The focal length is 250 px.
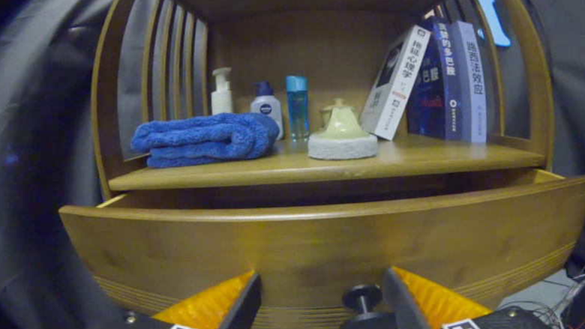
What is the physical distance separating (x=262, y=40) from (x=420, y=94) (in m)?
0.38

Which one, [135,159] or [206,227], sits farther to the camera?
[135,159]

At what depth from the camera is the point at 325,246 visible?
133 millimetres

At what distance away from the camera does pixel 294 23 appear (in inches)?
19.73

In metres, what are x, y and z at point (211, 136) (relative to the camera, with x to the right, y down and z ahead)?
(-0.091, -0.036, 0.262)

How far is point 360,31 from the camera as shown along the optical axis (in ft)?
1.63

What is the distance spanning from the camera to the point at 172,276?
149 mm

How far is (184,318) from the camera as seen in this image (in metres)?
0.08

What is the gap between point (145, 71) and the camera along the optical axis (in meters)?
0.30

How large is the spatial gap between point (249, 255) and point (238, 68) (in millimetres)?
519

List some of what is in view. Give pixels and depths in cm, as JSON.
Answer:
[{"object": "drawer", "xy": [324, 240], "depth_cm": 13.2}]

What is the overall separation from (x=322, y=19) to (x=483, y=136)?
0.46 meters

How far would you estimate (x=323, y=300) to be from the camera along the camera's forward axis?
13.9 centimetres

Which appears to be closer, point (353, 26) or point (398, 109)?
point (398, 109)

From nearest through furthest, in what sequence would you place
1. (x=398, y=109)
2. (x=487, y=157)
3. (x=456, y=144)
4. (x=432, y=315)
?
(x=432, y=315), (x=487, y=157), (x=456, y=144), (x=398, y=109)

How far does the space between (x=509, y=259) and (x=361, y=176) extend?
0.514 ft

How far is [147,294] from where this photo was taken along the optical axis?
0.16m

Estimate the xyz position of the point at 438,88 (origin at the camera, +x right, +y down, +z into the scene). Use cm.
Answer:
(24.8, -16.0, 35.6)
